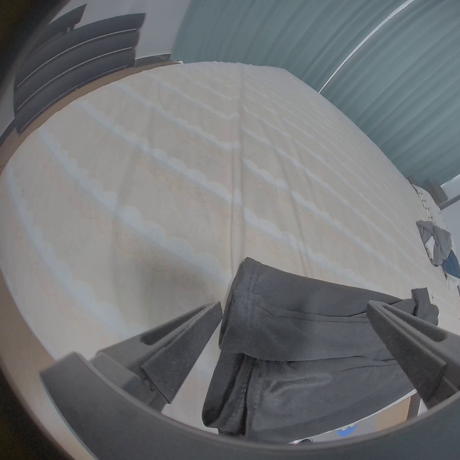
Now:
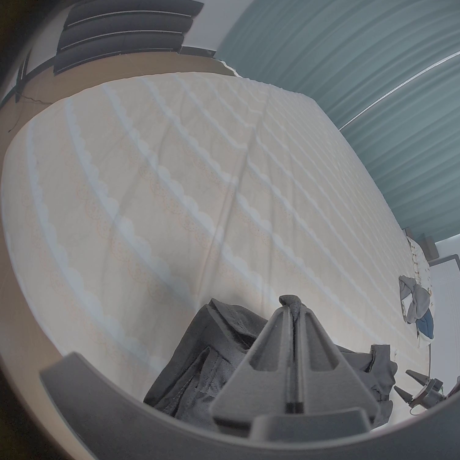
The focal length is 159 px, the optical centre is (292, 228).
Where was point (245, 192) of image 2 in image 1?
[250, 155]
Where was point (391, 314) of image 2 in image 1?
[419, 259]
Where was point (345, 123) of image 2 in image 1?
[323, 84]
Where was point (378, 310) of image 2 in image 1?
[408, 256]
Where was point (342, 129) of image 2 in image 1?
[322, 91]
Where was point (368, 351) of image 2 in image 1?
[410, 296]
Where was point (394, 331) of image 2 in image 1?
[426, 275]
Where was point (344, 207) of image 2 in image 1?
[348, 160]
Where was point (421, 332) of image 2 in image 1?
[448, 274]
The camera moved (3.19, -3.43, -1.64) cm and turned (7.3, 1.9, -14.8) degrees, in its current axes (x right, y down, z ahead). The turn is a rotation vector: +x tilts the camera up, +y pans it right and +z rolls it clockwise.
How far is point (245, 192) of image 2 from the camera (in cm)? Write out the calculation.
Same point in image 1: (250, 155)
Lens distortion: too large to triangulate
Depth by eye ≈ 24.8 cm
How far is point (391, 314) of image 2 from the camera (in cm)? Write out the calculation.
Same point in image 1: (419, 259)
Lens distortion: too large to triangulate
Depth by eye ≈ 48.1 cm
